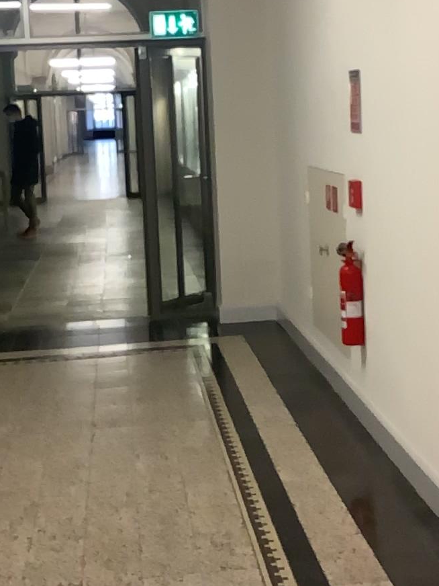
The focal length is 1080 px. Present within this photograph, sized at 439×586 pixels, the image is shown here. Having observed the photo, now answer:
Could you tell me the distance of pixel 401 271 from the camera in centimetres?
453

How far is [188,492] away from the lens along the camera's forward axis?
4492mm

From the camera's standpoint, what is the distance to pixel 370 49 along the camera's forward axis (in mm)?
4653

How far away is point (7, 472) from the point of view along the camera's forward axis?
15.8 feet

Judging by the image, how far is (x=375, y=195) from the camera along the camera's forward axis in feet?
15.7

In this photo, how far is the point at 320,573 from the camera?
368 centimetres

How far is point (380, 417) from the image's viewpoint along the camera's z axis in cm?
503
